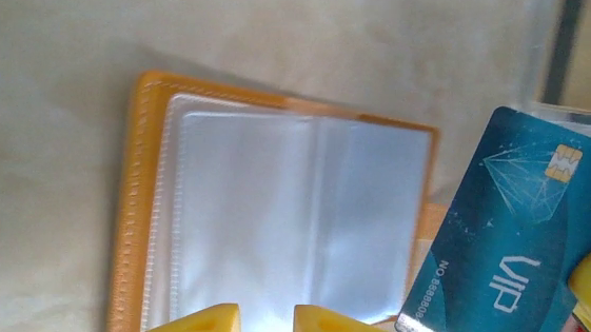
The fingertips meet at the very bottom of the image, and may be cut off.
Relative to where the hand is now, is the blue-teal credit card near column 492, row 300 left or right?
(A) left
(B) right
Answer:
(B)
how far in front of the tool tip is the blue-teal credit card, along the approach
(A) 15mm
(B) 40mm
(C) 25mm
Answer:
(B)
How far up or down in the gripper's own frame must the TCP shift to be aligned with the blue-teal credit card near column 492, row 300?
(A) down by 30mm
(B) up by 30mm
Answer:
(A)
